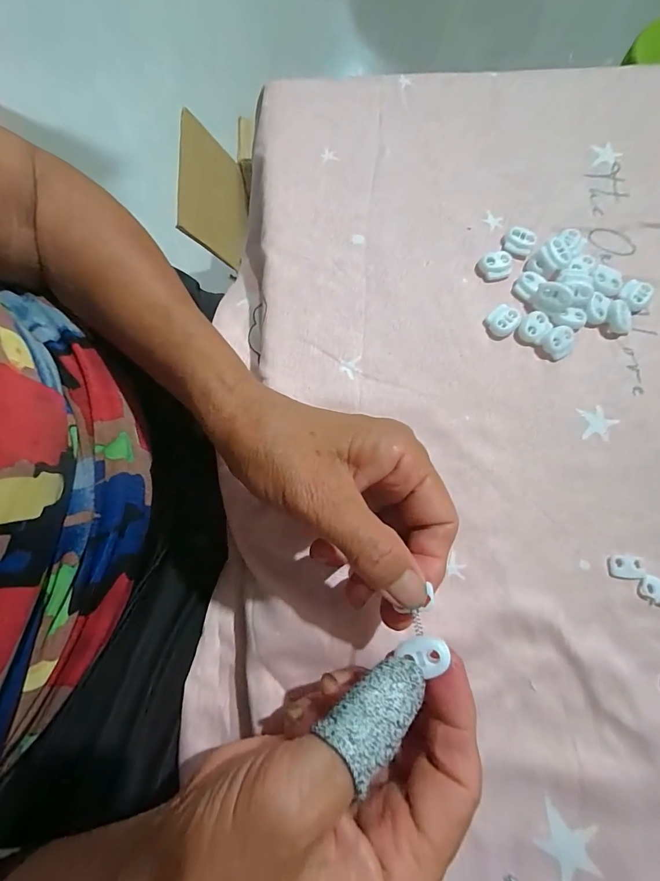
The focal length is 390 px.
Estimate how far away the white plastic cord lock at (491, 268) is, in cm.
26.4
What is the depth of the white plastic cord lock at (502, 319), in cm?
25.5
